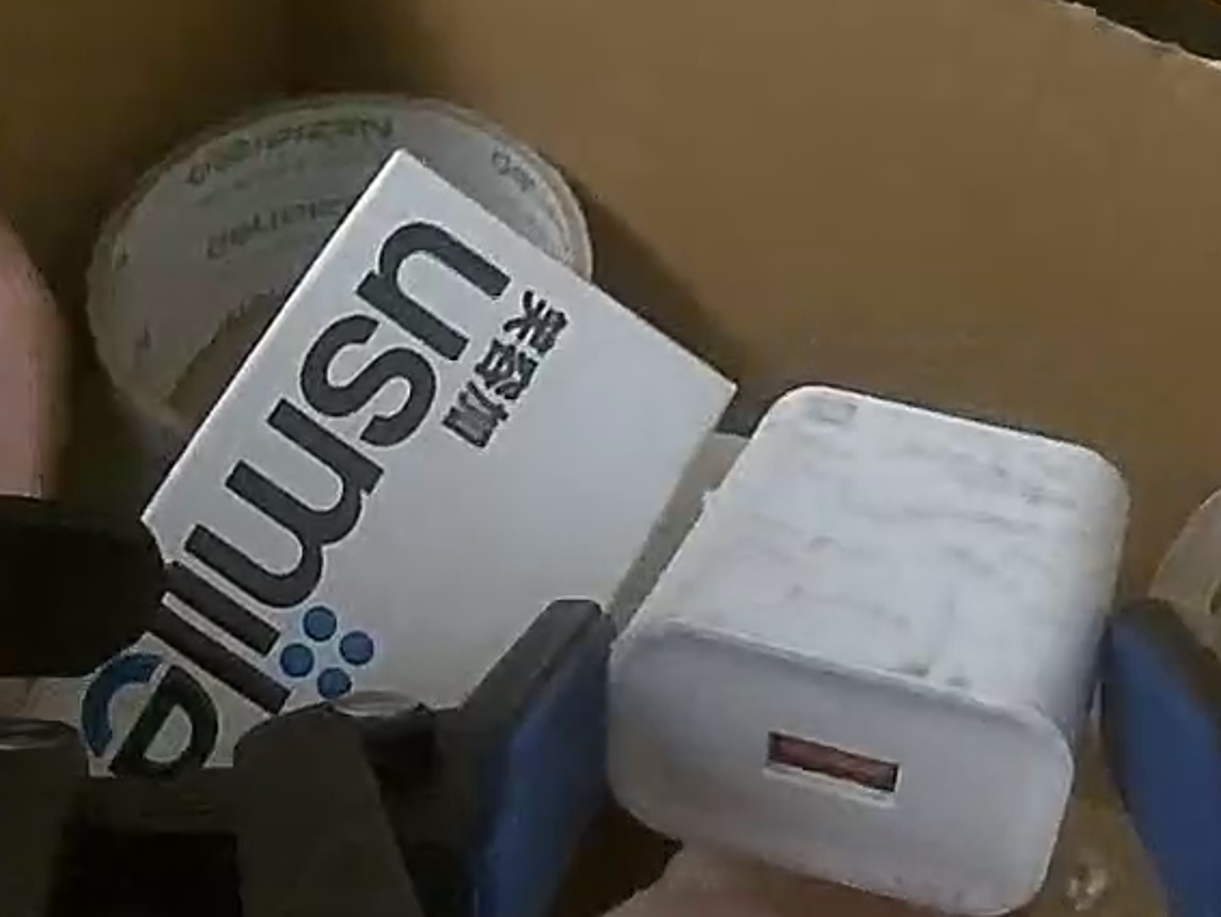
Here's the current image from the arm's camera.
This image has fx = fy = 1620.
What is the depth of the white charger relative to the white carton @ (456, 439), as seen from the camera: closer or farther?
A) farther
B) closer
B
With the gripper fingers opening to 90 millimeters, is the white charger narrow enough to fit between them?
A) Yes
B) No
A
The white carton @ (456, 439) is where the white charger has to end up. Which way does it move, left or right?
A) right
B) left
B
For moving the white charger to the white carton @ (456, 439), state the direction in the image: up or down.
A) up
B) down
A
